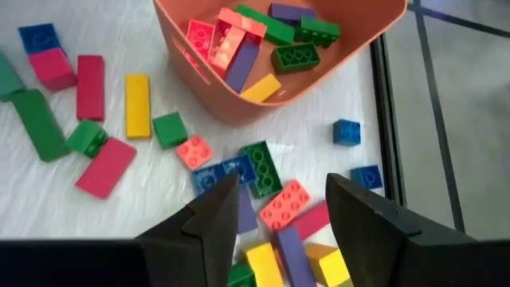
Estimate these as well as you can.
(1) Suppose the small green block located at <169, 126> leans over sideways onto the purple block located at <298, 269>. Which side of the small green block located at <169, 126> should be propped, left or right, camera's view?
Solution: Right
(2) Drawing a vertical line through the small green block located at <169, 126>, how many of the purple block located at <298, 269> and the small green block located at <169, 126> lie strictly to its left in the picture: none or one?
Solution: None
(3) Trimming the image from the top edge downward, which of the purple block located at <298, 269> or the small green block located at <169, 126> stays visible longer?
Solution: The purple block
